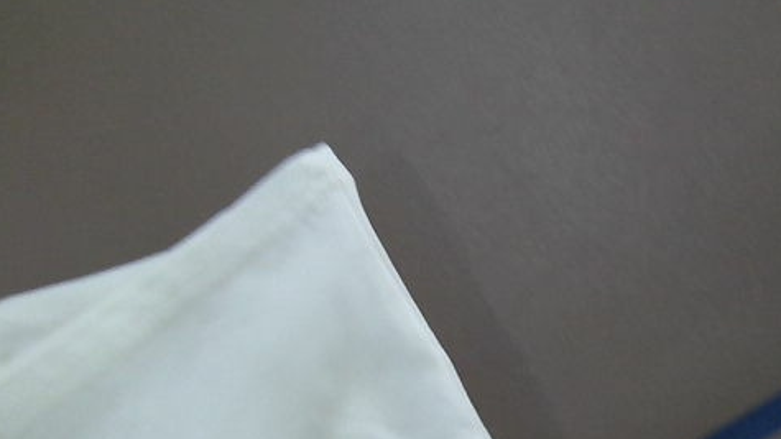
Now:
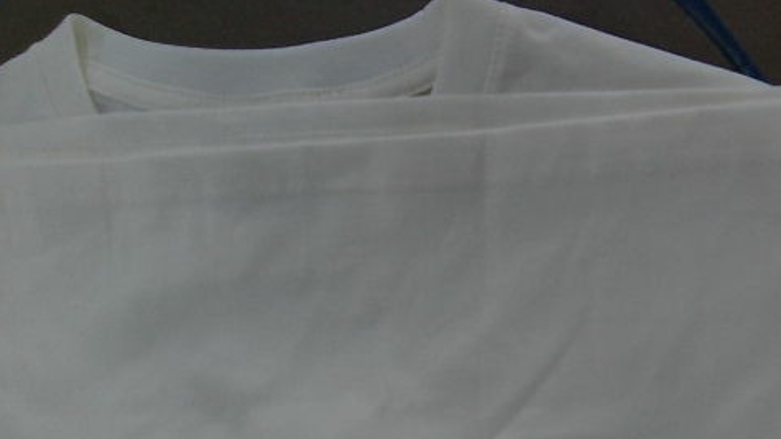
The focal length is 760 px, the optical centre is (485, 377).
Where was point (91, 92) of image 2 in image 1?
out of view
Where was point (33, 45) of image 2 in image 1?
out of view
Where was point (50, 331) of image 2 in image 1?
out of view
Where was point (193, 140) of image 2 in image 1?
out of view
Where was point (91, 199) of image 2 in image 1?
out of view
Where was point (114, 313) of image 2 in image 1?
out of view
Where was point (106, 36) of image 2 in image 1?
out of view
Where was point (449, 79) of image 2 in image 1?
out of view
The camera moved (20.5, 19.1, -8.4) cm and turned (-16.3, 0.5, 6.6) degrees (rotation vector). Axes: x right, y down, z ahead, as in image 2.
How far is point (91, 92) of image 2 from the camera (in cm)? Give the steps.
Match in image 1: out of view, so can't triangulate
Estimated depth ≈ 31.8 cm
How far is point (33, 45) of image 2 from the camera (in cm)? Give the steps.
Match in image 1: out of view, so can't triangulate
Estimated depth ≈ 32.3 cm
